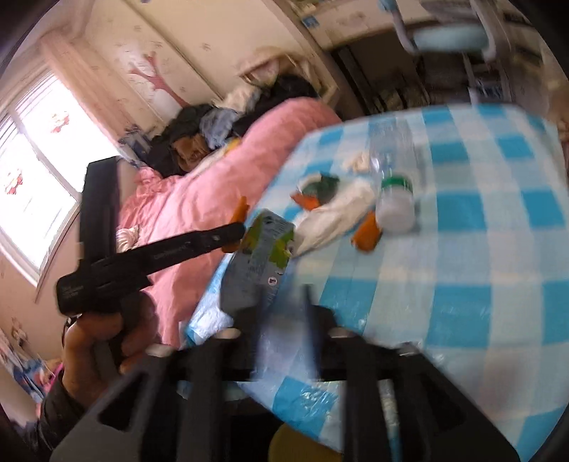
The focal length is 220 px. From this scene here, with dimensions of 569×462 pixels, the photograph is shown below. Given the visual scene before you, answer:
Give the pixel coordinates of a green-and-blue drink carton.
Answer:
[261,254]

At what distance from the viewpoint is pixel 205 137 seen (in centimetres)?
97.3

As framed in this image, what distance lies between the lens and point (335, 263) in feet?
0.768

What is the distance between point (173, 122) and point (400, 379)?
1627 mm

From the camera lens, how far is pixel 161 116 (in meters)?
1.336

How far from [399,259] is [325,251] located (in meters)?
0.089

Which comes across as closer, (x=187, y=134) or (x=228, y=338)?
(x=228, y=338)

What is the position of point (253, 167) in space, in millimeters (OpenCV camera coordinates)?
(-71, -160, 470)

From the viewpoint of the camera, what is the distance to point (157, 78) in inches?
39.41

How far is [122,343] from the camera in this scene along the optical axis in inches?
4.64

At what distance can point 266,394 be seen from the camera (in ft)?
0.573

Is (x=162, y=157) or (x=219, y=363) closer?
(x=219, y=363)

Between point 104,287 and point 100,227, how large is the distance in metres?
0.045

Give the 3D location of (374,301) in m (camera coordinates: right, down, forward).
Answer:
(0.082, 0.057, 0.182)

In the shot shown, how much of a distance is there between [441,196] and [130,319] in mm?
320

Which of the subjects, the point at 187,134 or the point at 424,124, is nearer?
the point at 424,124

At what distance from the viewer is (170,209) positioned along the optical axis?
26.16 inches

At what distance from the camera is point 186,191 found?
0.664 metres
